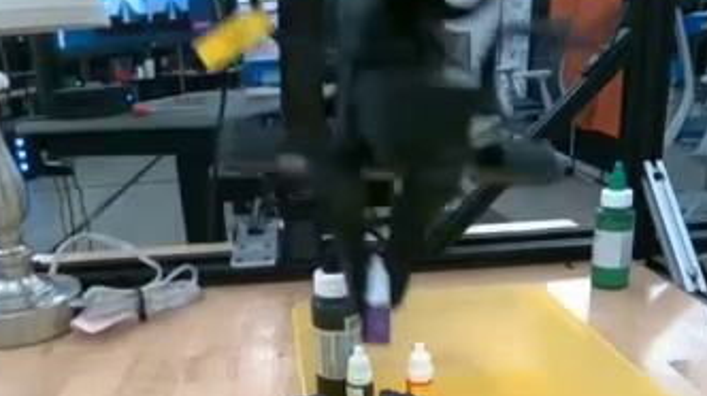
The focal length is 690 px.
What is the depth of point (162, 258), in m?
0.793
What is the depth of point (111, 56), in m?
1.372
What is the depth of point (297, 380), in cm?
54.1
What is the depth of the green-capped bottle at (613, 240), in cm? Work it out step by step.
True size ≈ 12.1 cm
Edge pixels: (608, 289), (621, 164)
Size in pixels = √((621 - 608)² + (289 - 164)²) = 126 px
Depth = focal length × true size / size in pixels = 690 × 12.1 / 126 = 66.3 cm
